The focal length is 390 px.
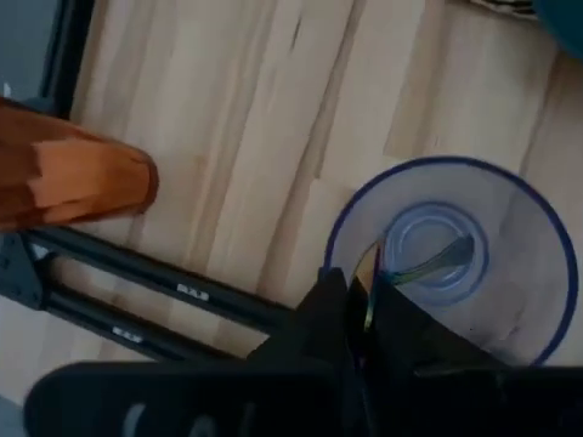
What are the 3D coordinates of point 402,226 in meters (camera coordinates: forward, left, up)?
(0.273, -0.079, -0.006)

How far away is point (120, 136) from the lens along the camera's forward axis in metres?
0.349

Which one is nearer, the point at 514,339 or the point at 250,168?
the point at 514,339

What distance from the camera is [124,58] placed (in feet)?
1.144

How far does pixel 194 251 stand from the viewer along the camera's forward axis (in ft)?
1.066

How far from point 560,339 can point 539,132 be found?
0.135 m

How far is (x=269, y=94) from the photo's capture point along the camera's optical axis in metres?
0.307

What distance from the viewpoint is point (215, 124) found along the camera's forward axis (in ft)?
1.052

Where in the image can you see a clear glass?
[448,260]

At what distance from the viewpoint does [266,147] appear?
12.07 inches

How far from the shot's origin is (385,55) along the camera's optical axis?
0.279 m

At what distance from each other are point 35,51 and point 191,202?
20.2cm

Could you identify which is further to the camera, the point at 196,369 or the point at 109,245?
the point at 109,245

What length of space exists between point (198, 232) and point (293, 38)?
16.9 centimetres

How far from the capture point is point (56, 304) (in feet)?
1.131

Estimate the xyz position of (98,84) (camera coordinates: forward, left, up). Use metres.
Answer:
(0.357, 0.169, 0.118)

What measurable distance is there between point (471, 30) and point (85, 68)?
1.058ft

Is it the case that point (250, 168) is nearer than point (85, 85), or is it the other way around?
point (250, 168)
